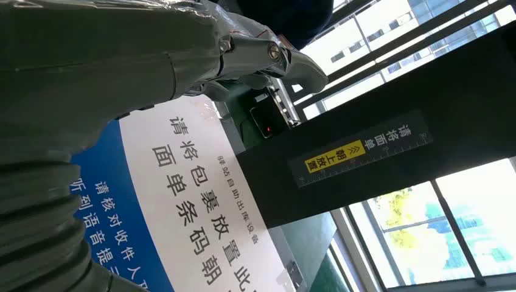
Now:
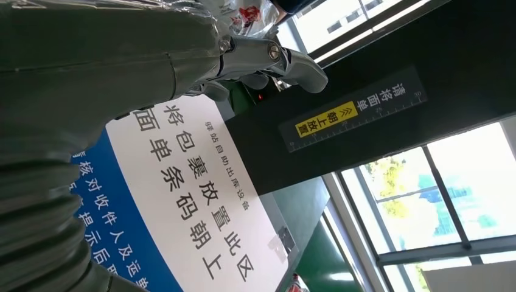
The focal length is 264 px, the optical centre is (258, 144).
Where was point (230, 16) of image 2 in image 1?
hidden
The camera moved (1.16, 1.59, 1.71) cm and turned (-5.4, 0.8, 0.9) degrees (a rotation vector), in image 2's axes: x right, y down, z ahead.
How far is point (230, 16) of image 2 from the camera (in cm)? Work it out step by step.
Match in image 1: hidden, so can't triangulate
Depth: about 61.6 cm
